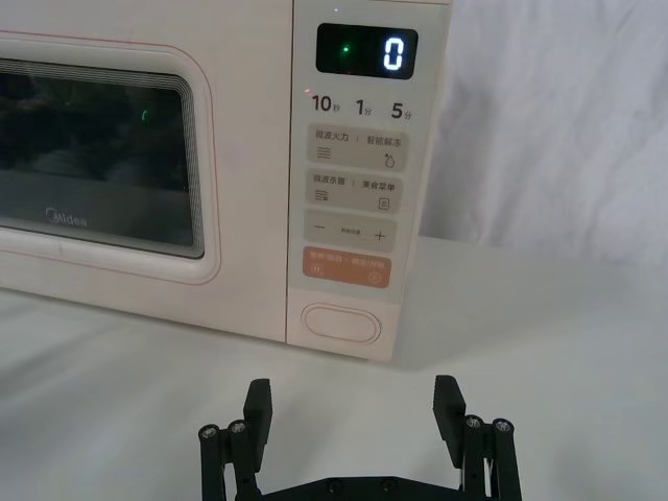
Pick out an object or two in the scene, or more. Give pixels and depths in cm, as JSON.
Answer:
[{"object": "door", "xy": [105, 157], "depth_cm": 27.9}, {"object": "wide cream pill-shaped button", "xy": [341, 323], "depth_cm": 29.4}]

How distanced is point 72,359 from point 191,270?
0.357 ft

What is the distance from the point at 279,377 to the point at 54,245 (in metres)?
0.20

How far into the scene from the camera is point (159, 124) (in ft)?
0.85

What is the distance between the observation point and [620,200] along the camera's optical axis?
21.84 inches

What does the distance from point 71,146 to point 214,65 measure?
0.414 feet

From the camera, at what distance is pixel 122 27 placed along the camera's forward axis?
232 millimetres

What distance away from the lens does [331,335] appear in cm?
30.2

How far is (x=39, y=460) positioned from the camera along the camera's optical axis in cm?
23.1

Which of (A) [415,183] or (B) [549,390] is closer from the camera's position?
(A) [415,183]

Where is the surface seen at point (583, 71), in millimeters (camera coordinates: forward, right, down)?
(504, 311, -225)

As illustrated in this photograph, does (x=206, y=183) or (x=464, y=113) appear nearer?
(x=206, y=183)

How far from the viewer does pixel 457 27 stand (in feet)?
1.68

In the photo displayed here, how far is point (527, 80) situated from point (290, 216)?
0.42 meters

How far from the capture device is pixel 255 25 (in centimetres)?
21.9

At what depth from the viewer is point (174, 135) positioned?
261mm

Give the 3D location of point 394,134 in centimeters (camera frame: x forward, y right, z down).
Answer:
(23.0, 3.4, -6.7)
